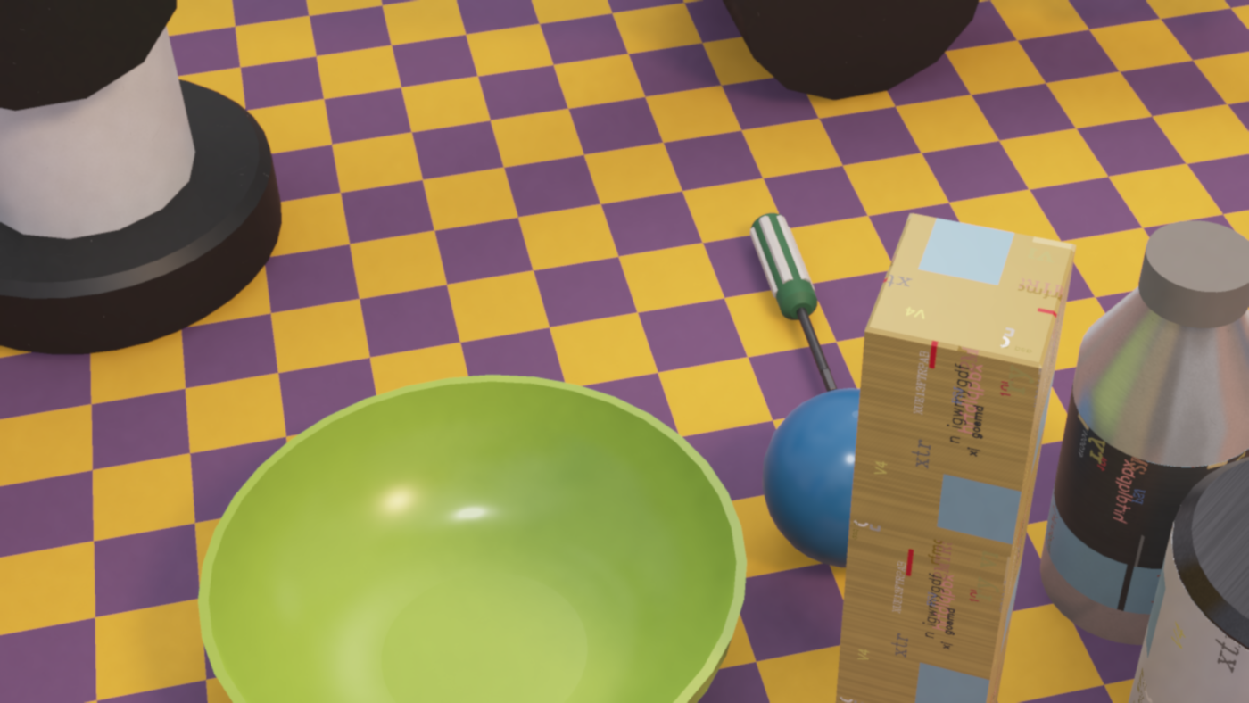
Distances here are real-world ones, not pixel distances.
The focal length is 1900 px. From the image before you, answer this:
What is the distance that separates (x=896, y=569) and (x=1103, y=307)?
0.271 meters

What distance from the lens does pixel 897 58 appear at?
0.785 m

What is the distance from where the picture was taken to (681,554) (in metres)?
0.589

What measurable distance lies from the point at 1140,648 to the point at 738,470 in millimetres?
143

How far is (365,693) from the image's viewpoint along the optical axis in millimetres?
573

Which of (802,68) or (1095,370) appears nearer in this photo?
(1095,370)

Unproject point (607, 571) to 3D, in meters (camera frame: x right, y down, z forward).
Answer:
(-0.005, 0.070, 0.602)

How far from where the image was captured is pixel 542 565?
60.8cm

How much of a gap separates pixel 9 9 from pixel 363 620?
0.225 metres

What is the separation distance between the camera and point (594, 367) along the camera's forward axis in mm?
682

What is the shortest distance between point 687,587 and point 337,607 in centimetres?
11.0

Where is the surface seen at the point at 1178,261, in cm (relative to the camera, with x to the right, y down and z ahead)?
(14.9, -2.4, 51.1)

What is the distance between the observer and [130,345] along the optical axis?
2.268 ft

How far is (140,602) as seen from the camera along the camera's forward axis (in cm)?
60.7

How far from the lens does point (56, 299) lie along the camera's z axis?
0.671 meters

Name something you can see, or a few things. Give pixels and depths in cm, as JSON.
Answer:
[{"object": "bottle", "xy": [1148, 425], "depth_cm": 52.3}]

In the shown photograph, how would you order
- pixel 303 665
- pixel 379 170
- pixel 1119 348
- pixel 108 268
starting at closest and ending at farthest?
1. pixel 1119 348
2. pixel 303 665
3. pixel 108 268
4. pixel 379 170

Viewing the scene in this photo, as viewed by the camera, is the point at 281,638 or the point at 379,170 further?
the point at 379,170
